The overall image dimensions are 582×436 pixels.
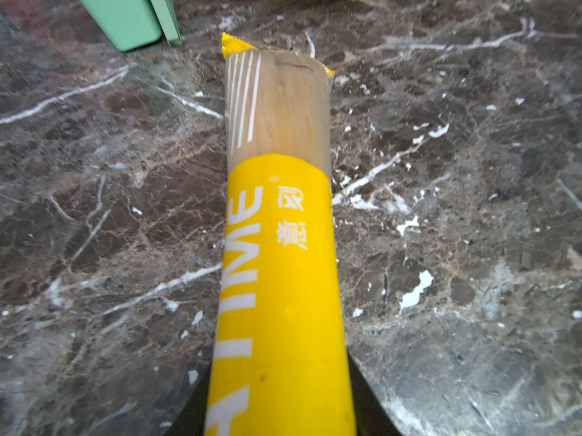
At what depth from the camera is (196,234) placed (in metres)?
0.185

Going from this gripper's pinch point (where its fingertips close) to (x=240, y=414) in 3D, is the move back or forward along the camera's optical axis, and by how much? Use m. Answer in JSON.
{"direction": "back", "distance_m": 0.041}

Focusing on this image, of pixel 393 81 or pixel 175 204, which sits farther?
pixel 393 81

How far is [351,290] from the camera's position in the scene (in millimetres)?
169

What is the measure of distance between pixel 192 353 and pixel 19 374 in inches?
4.35

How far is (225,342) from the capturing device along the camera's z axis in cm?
6.2

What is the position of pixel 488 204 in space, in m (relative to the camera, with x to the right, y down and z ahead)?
(0.150, -0.010, 0.193)

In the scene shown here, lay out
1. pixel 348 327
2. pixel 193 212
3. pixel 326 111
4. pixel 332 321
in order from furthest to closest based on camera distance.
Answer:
pixel 193 212 > pixel 348 327 > pixel 326 111 > pixel 332 321

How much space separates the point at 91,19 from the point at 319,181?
402 mm

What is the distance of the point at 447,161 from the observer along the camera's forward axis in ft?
0.684

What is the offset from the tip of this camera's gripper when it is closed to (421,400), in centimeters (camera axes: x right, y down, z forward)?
(7.9, 4.9, 5.1)

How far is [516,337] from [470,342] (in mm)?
29

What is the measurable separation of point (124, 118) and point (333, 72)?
0.212 m

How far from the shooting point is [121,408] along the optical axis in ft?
0.476

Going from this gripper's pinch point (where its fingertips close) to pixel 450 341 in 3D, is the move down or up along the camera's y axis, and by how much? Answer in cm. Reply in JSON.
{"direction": "down", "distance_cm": 2.3}

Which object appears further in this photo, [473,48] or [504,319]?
[473,48]

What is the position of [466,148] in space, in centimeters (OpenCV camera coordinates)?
(14.8, -5.6, 21.3)

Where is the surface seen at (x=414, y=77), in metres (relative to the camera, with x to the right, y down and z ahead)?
(0.123, -0.132, 0.247)

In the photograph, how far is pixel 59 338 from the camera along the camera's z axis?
0.522 feet

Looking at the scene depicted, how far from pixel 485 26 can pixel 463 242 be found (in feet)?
0.828

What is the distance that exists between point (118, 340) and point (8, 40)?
1.280 ft

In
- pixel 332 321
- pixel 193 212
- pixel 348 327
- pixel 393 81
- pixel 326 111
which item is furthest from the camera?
pixel 393 81

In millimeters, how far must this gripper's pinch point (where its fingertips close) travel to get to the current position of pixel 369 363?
84

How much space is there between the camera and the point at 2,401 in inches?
5.75

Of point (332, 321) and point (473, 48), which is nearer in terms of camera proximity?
point (332, 321)

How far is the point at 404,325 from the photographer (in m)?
0.161

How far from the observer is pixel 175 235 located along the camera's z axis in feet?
0.608
